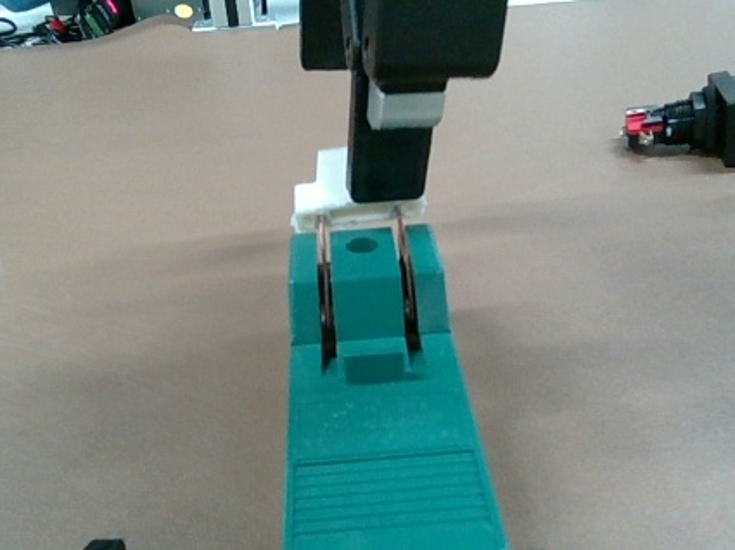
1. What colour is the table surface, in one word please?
Brown
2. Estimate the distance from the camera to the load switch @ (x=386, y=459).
Roughly 14.1 centimeters.
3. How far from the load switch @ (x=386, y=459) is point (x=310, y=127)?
30.4 centimeters
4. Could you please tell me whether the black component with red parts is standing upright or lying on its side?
Lying on its side
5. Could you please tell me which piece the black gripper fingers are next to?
The white handle piece
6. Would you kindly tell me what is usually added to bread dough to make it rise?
Yeast
